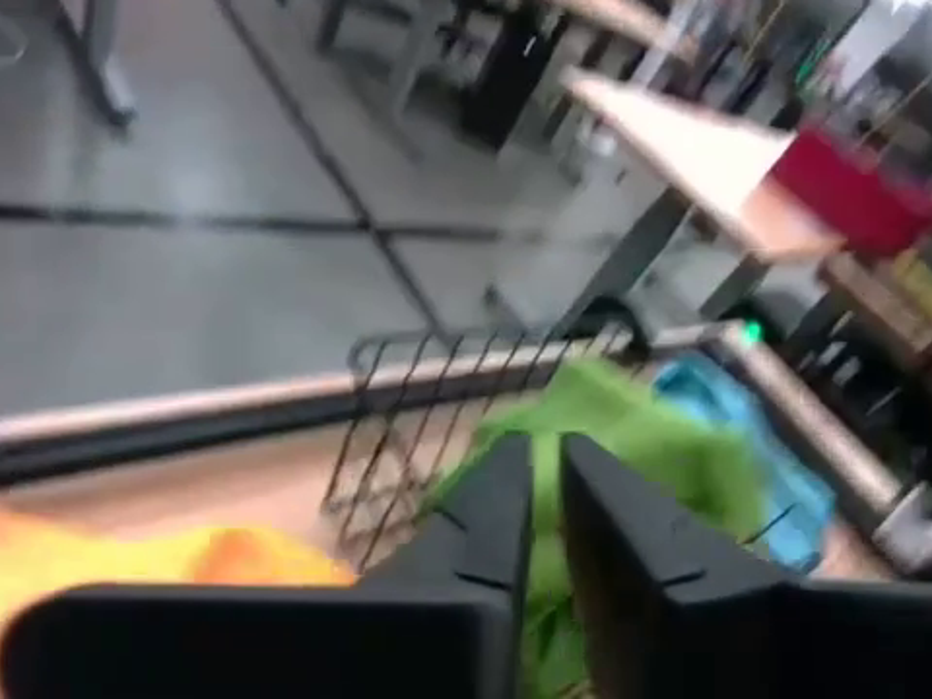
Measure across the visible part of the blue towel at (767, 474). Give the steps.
Physical span ≈ 23.8 cm
Edge pixels: (685, 357), (820, 550)
Span in pixels = √((820 - 685)² + (550 - 357)²) = 236 px
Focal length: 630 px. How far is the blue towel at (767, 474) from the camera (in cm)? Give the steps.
Distance from the camera = focal length · physical span / span in pixels = 630 · 23.8 / 236 = 63.5 cm
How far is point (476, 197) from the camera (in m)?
2.952
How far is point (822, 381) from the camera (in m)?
2.501
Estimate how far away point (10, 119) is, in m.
1.799
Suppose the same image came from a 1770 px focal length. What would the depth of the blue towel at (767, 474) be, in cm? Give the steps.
Distance from the camera = focal length · physical span / span in pixels = 1770 · 23.8 / 236 = 178.5 cm
